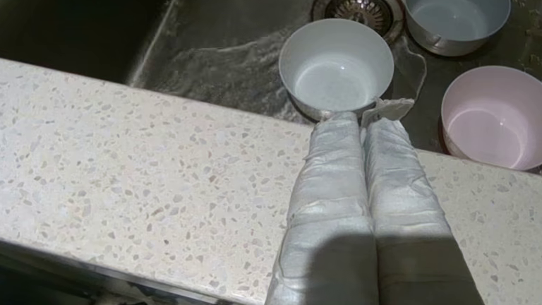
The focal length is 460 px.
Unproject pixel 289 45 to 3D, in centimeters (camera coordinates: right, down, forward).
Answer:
(2.2, -12.1, 51.2)

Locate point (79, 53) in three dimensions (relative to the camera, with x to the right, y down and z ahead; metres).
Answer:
(-0.189, -0.099, 0.469)

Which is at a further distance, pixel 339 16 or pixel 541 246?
pixel 339 16

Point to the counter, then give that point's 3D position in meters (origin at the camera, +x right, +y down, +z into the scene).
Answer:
(74, 142), at (-0.102, -0.005, 0.247)

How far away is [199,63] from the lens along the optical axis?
559mm

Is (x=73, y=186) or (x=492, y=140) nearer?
(x=73, y=186)

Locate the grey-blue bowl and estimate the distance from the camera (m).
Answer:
(456,5), 0.557 m

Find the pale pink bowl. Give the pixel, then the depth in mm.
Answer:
[502,118], 504 mm

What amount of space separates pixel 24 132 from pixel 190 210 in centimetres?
10.2

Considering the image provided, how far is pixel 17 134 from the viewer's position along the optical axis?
25.3 centimetres

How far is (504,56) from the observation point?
0.540 meters

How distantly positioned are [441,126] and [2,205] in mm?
433

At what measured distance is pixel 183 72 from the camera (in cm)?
55.7

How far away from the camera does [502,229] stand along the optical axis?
0.684ft

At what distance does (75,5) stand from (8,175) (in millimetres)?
264

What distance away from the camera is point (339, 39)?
0.526 metres

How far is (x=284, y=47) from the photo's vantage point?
0.508 metres

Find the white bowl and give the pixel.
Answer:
[336,68]

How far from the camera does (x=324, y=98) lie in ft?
1.683

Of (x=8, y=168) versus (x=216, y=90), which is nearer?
(x=8, y=168)

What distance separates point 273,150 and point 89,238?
9.9cm
